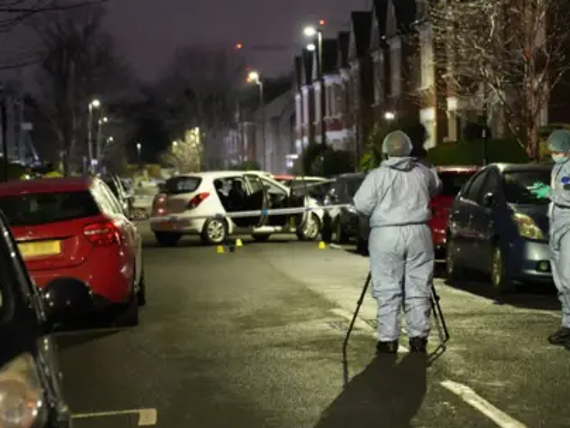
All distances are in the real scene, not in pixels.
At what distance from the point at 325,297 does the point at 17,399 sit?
1088cm

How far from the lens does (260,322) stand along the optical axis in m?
12.3

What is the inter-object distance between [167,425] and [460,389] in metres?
2.19

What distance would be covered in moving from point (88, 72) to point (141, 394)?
62478mm

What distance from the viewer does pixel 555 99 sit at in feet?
104

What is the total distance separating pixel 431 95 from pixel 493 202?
26.0 m

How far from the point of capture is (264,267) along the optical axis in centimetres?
1932

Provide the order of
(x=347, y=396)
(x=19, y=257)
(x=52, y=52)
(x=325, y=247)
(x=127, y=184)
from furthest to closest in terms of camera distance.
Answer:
(x=52, y=52), (x=127, y=184), (x=325, y=247), (x=347, y=396), (x=19, y=257)

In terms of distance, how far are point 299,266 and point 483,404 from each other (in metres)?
11.7

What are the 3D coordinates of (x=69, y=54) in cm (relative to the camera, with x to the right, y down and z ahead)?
(-1246, -923, 6865)

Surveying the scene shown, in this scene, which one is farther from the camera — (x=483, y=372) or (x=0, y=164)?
(x=0, y=164)

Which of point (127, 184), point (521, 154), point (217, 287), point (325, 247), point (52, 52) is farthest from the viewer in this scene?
point (52, 52)

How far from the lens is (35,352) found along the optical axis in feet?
13.0

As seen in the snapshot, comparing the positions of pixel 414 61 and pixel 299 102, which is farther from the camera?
pixel 299 102

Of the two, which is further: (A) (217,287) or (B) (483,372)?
(A) (217,287)

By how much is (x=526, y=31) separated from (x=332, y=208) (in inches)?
217

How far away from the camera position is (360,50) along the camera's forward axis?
54.5 meters

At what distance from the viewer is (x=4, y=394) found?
147 inches

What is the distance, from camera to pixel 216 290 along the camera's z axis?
51.6ft

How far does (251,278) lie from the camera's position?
1726 centimetres

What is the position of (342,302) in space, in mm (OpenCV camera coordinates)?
(673, 1046, 13924)

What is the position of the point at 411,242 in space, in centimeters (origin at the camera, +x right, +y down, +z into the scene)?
(102, 23, 955)

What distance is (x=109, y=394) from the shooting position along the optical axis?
8.68 m
